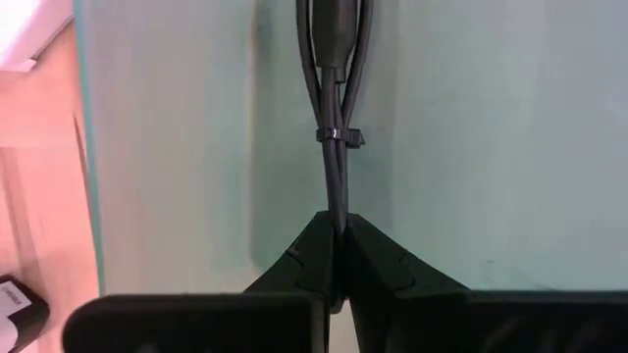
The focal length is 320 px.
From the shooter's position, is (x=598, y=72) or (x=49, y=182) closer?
(x=598, y=72)

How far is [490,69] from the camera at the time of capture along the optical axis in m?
0.105

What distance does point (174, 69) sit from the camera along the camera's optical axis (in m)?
0.122

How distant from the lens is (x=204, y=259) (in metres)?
0.138

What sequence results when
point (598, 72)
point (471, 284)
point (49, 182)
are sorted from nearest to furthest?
point (598, 72) < point (471, 284) < point (49, 182)

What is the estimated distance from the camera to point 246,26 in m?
0.115

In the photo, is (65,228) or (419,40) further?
(65,228)

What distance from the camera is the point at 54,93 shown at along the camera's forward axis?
13.3 cm

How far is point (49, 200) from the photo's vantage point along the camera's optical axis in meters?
0.144

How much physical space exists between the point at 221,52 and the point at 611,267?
0.523ft

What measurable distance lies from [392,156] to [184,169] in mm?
82

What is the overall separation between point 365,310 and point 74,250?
14.4 centimetres

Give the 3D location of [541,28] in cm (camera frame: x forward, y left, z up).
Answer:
(10.1, -7.2, 4.7)

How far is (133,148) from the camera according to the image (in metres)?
0.132

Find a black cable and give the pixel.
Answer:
[337,108]

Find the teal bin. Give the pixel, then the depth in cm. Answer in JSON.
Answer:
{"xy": [491, 147], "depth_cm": 11.0}

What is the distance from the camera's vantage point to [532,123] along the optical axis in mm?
107

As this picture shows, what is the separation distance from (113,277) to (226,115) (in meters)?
0.096

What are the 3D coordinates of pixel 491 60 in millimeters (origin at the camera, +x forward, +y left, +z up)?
(105, -59, 38)
